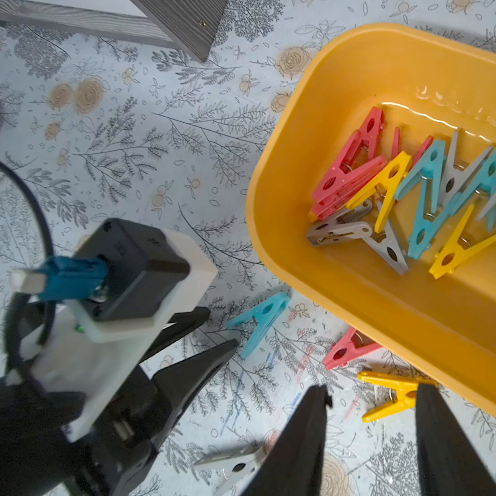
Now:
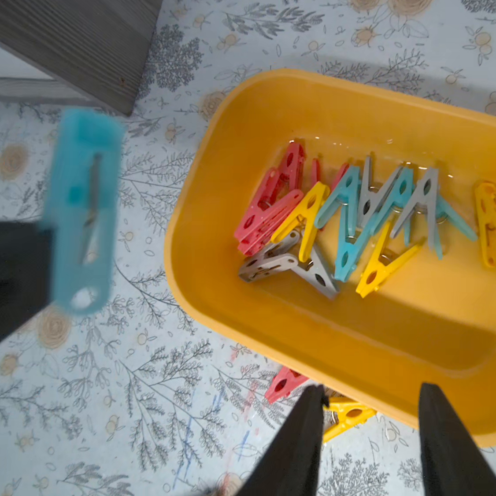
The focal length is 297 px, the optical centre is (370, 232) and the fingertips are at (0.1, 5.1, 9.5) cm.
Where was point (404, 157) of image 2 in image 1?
[495, 138]
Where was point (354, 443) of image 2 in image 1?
[408, 425]
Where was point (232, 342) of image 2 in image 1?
[295, 302]
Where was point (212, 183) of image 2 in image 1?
[296, 138]
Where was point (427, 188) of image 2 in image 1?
out of view
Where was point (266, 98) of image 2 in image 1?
[358, 56]
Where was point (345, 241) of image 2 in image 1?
[422, 218]
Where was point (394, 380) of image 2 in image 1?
[465, 365]
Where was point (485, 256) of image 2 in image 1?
out of view
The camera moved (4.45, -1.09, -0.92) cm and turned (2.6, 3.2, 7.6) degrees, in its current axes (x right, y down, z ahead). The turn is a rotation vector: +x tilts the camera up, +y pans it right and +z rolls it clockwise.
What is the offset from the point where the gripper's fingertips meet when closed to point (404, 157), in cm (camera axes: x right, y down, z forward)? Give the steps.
Same point in image 1: (495, 138)
Lens distortion: small
Corrected for the turn = (495, 138) rotated by (-2.6, -3.2, -7.6) degrees = (462, 140)
Disparity in x = 462 − 404 = 58 px
Pixels from centre = 462 − 370 = 92 px
Depth = (focal length × move right − pixels from centre × move ahead) / disparity = (297 × 4.45 − 92 × (-0.92)) / 58 = (1321.65 − (-84.64)) / 58 = 1406.29 / 58 = 24.2 cm
Right of the camera ≈ 2.8 cm
Down from the camera ≈ -5.6 cm
From the fingertips = (right, down, depth) − fingertips = (2.8, -5.6, 24.2) − (0.1, 5.1, 9.5) = (2.7, -10.7, 14.7) cm
Is that point where the fingertips would close? no
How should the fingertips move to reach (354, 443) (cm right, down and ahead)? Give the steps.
Same point in image 1: (408, 425)
Lens distortion: small
Corrected for the turn = (408, 425) rotated by (-2.6, -3.2, -7.6) degrees = (419, 437)
Disparity in x = 419 − 354 = 65 px
Pixels from centre = 419 − 370 = 49 px
Depth = (focal length × move right − pixels from centre × move ahead) / disparity = (297 × 4.45 − 49 × (-0.92)) / 65 = (1321.65 − (-45.08)) / 65 = 1366.73 / 65 = 21.0 cm
Right of the camera ≈ -1.1 cm
Down from the camera ≈ 14.0 cm
From the fingertips = (right, down, depth) − fingertips = (-1.1, 14.0, 21.0) − (0.1, 5.1, 9.5) = (-1.2, 8.9, 11.5) cm
Is that point where the fingertips would close? no
